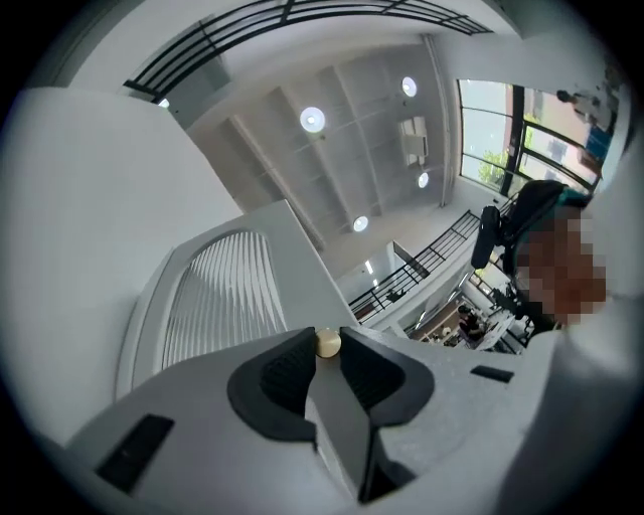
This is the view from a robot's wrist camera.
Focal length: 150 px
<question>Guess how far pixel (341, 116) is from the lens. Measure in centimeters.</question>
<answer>310.9 cm</answer>
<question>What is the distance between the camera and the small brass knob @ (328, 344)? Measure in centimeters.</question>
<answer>9.9 cm</answer>
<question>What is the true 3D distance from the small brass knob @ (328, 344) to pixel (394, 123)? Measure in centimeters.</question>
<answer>562.2 cm</answer>
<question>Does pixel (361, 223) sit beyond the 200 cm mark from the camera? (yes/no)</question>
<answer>yes</answer>
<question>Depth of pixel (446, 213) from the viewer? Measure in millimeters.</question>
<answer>4766 mm</answer>
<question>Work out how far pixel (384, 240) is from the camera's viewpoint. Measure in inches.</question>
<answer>221.4 in</answer>
